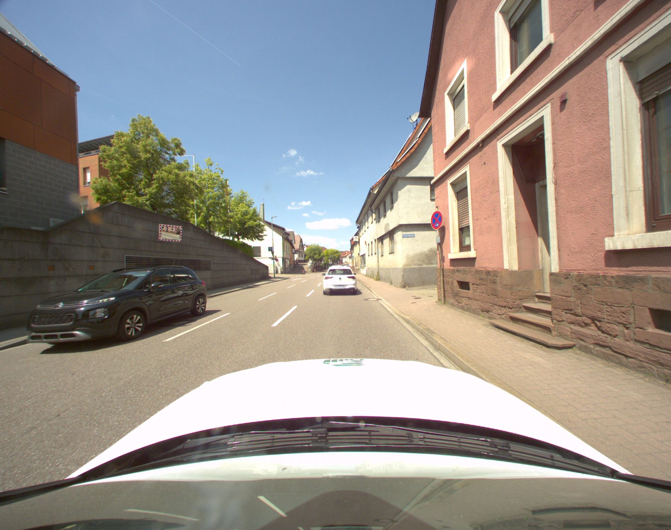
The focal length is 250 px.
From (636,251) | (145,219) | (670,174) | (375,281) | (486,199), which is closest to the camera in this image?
(636,251)

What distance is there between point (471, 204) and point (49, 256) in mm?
12450

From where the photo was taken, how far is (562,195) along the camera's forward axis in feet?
12.2

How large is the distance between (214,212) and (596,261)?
25.8 meters

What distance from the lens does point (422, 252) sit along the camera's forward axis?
1334 centimetres

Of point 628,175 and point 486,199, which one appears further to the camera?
point 486,199

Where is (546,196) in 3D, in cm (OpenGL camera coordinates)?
(329, 106, -401)

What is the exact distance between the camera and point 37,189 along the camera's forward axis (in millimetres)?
9311

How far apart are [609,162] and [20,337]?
11.5m

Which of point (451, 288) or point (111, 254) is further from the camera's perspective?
point (111, 254)

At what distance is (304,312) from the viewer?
8154 millimetres

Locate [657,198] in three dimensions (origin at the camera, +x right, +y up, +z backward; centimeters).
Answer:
(377, 77, -299)

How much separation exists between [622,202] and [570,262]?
958mm

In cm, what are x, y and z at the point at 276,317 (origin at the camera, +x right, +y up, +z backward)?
(-185, -156, -732)

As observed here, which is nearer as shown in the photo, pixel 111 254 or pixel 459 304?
pixel 459 304

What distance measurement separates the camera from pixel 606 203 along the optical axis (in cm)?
312

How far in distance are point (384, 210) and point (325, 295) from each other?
7.88 metres

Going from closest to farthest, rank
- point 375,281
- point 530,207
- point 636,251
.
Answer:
point 636,251 → point 530,207 → point 375,281

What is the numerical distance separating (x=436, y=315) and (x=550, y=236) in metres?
3.19

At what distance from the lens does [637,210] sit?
297cm

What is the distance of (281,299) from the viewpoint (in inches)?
444

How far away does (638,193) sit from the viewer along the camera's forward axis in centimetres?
293

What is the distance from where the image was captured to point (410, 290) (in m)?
12.5
